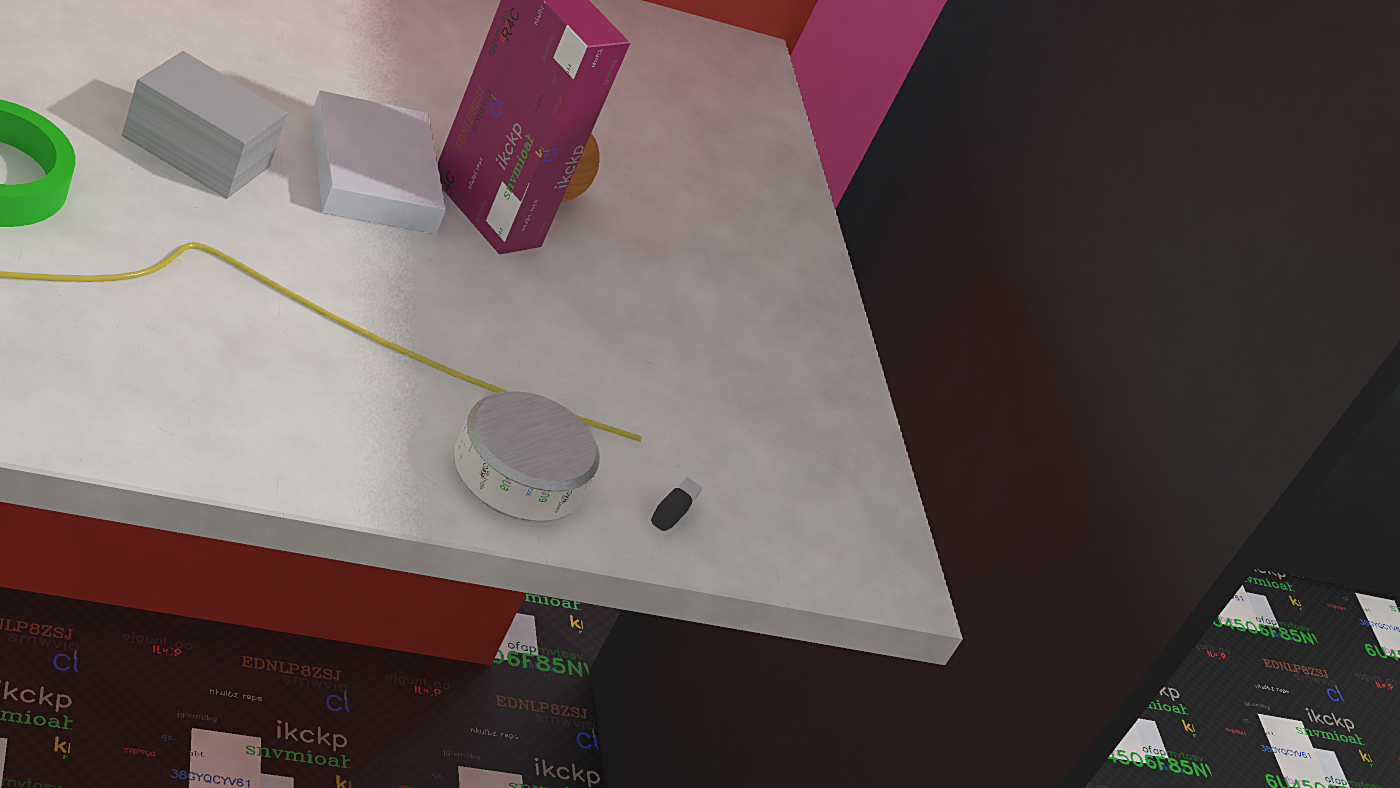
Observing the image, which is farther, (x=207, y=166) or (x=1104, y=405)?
(x=1104, y=405)

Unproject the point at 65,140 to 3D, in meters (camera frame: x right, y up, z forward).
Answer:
(-0.401, 0.160, 1.378)

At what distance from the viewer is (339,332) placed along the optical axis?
138.0 cm

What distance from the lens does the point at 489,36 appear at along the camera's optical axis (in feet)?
4.824

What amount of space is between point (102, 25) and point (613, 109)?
1.299ft

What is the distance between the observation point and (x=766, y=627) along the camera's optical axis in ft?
4.473

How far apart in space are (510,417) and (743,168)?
460 mm

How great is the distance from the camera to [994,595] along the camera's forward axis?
64.34 inches

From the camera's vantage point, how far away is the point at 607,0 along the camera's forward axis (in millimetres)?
1834

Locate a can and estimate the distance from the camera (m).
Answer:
(526, 456), 1.306 m

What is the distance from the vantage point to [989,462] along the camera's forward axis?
1683 mm

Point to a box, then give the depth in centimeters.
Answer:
[529, 116], 145.6 centimeters

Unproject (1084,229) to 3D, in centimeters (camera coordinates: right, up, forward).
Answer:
(28.5, 12.2, 161.7)

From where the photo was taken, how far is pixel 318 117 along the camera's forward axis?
4.986 feet

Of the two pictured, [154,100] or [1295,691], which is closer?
[154,100]

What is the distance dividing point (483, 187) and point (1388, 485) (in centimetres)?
190.1

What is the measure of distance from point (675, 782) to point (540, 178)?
86.5cm

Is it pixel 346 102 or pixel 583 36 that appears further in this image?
pixel 346 102

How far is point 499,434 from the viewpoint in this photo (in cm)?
131.2
